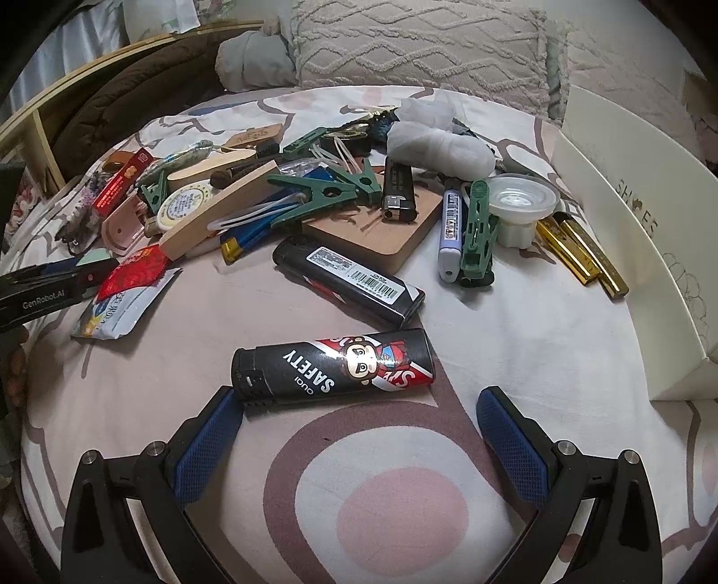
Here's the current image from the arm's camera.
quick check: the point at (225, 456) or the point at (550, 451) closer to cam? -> point at (550, 451)
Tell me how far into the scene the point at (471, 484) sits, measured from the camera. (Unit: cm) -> 7.8
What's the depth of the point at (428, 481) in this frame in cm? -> 8.0
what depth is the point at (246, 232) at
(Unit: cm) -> 15.3
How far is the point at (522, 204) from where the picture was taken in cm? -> 12.9
